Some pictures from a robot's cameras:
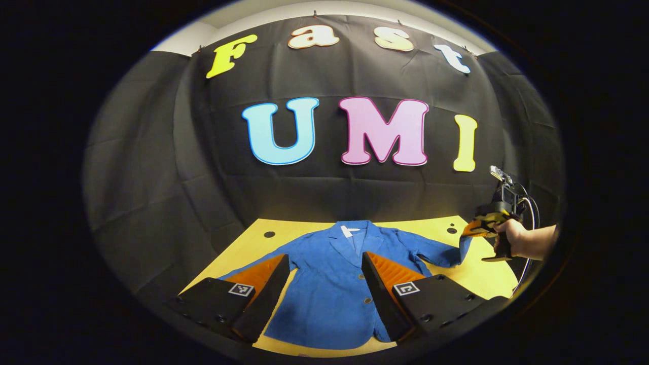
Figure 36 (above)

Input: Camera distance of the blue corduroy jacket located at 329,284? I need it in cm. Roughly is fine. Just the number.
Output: 39
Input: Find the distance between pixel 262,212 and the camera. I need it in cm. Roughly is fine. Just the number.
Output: 83
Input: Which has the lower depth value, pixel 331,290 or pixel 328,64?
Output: pixel 331,290
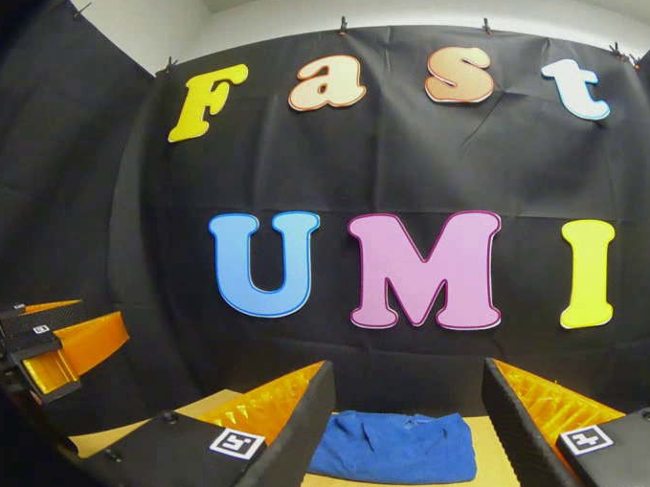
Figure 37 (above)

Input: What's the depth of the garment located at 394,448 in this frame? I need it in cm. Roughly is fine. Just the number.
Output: 53
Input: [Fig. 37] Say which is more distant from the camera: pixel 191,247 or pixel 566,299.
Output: pixel 191,247
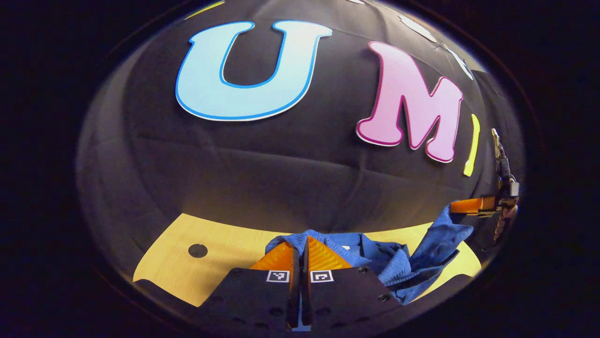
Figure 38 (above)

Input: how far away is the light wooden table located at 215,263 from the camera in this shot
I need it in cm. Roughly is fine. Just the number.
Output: 25
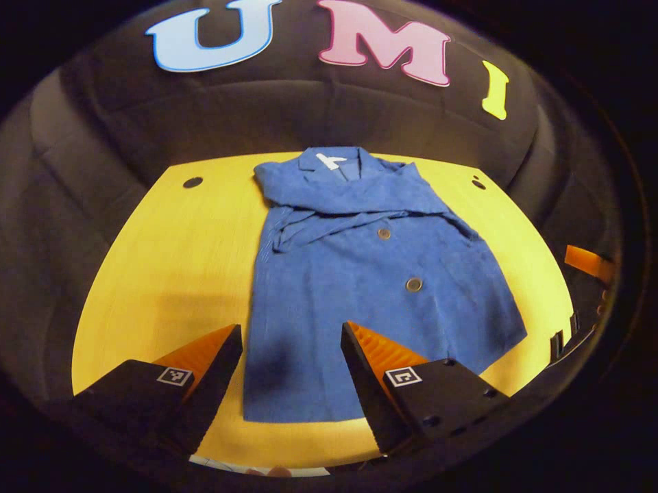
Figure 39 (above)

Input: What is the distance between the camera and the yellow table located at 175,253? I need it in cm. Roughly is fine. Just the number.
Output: 31
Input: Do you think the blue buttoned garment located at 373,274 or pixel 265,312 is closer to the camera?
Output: pixel 265,312
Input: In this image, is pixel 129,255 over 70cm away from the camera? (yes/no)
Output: No
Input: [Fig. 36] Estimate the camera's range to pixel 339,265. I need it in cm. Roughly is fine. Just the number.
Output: 46
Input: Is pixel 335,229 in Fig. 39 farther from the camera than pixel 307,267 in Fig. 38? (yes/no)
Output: Yes
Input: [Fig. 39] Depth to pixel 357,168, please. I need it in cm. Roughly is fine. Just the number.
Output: 54
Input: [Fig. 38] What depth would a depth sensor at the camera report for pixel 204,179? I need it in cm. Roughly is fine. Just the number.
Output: 31
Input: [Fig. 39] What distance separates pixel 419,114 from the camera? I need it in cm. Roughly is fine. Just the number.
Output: 49
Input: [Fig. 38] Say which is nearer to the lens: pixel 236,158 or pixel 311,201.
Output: pixel 236,158
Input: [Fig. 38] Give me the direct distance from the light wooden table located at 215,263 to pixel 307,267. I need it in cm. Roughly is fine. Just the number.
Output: 32
